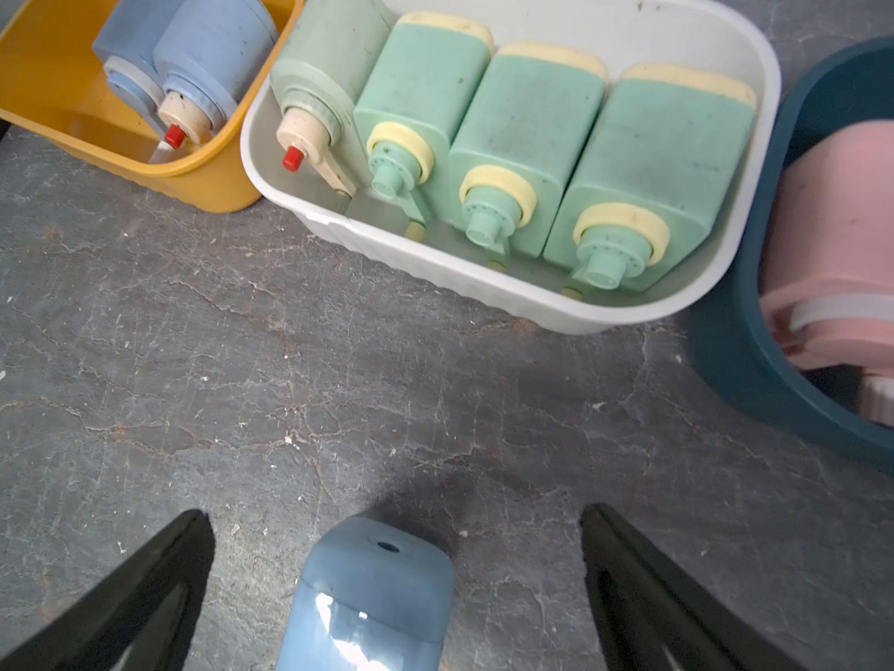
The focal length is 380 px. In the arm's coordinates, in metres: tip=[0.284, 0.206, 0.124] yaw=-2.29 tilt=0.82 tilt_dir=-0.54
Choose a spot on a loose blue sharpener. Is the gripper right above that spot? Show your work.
Loose blue sharpener: at (374, 592)
Where the gripper would land: (433, 501)
Gap right in the picture ~ -0.015 m
Gap up in the picture ~ -0.021 m
Picture right, in the arm's axes = (cos(yaw), sin(yaw)) = (cos(-2.29), sin(-2.29)) = (-0.659, -0.752)
Picture up, in the arm's axes = (-sin(yaw), cos(yaw)) = (0.752, -0.659)
Move = gap right * picture right + gap up * picture up = -0.015 * (-0.659, -0.752) + (-0.021) * (0.752, -0.659) = (-0.006, 0.025) m
Goal = tip + move = (0.284, 0.206) + (-0.006, 0.025) = (0.278, 0.231) m
Length of the move = sqrt((-0.006)**2 + 0.025**2) = 0.026 m
Lined up (within 0.02 m)? 0.026 >= 0.02, so no
